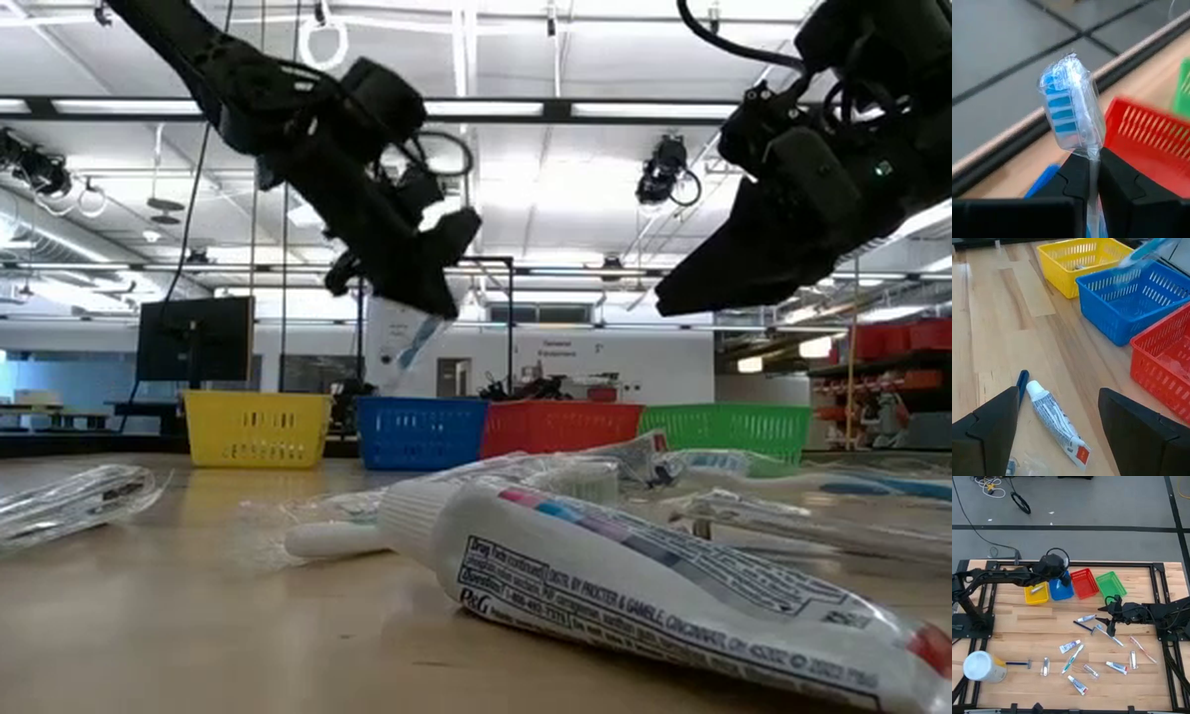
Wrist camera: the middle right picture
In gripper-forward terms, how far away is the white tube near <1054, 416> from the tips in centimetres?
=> 7.3 centimetres.
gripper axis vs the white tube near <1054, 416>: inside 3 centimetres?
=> No.
